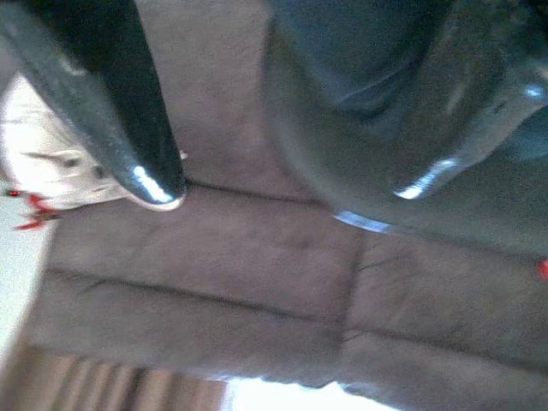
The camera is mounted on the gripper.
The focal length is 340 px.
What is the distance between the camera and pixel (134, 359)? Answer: Its depth is about 36.5 in.
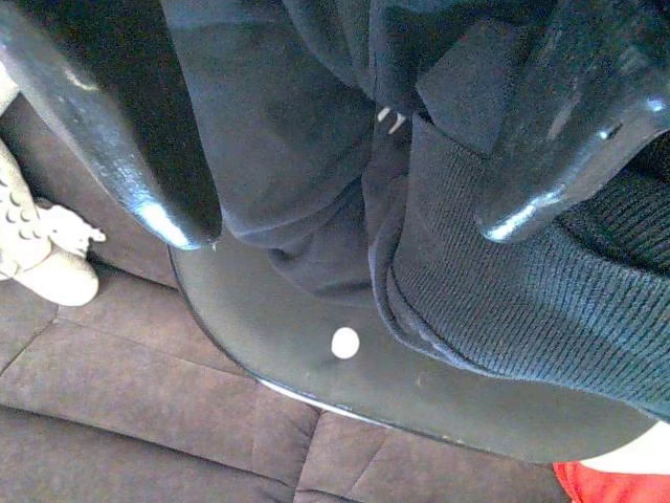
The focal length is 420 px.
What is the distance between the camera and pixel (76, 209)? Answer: Its depth is about 27.3 in.
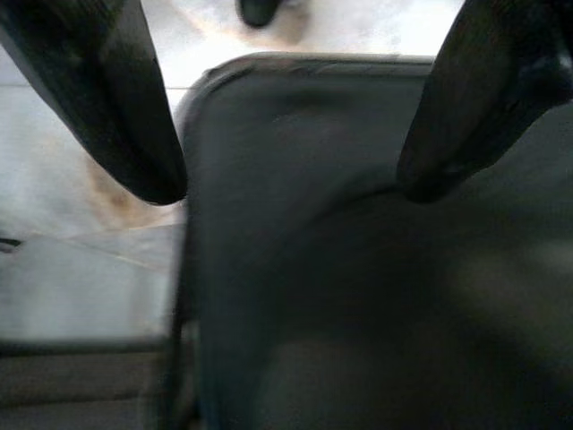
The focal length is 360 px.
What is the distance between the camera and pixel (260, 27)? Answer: Its depth is about 23.8 in.
